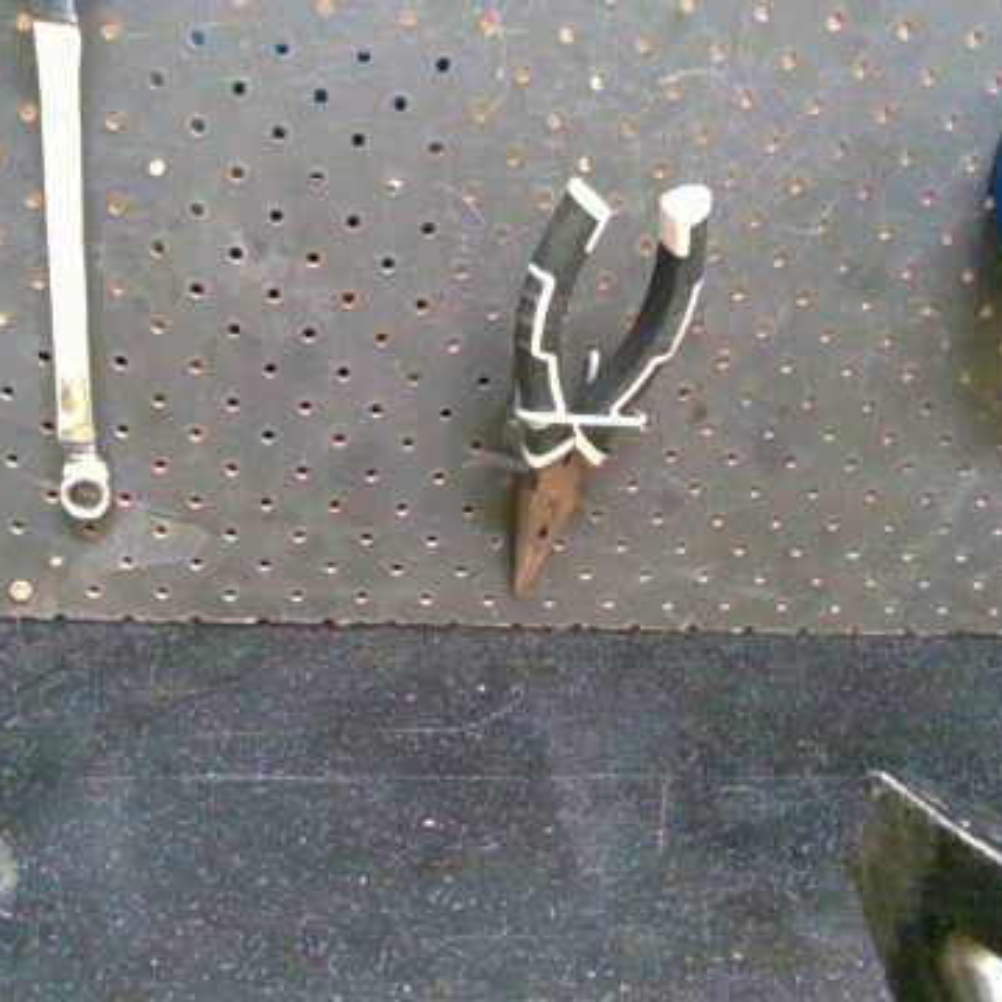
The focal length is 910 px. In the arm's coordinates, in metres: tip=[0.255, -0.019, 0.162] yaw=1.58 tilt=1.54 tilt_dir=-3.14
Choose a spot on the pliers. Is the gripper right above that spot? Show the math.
Pliers: pixel (541, 343)
Going straight down, the gripper lands: below the image
Error right in the image ≈ 0.034 m
Error up in the image ≈ 0.218 m
Image right, in the arm's axes = (cos(yaw), sin(yaw)) = (cos(1.58), sin(1.58)) = (-0.009, 1.000)
Image up, in the arm's axes = (-sin(yaw), cos(yaw)) = (-1.000, -0.009)
Move = error right × image right + error up × image up = 0.034 × (-0.009, 1.000) + 0.218 × (-1.000, -0.009) = (-0.218, 0.032) m
Target = tip + move = (0.255, -0.019) + (-0.218, 0.032) = (0.037, 0.013) m
Distance to move = √((-0.218)² + 0.032²) = 0.220 m
Lined up (within 0.02 m)? 0.220 ≥ 0.02, so no
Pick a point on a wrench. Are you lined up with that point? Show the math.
Wrench: pixel (70, 265)
Going straight down, the gripper lands: below the image
Error right in the image ≈ -0.127 m
Error up in the image ≈ 0.236 m
Image right, in the arm's axes = (cos(yaw), sin(yaw)) = (cos(1.58), sin(1.58)) = (-0.009, 1.000)
Image up, in the arm's axes = (-sin(yaw), cos(yaw)) = (-1.000, -0.009)
Move = error right × image right + error up × image up = -0.127 × (-0.009, 1.000) + 0.236 × (-1.000, -0.009) = (-0.235, -0.129) m
Target = tip + move = (0.255, -0.019) + (-0.235, -0.129) = (0.020, -0.148) m
Distance to move = √((-0.235)² + (-0.129)²) = 0.268 m
Lined up (within 0.02 m)? 0.268 ≥ 0.02, so no
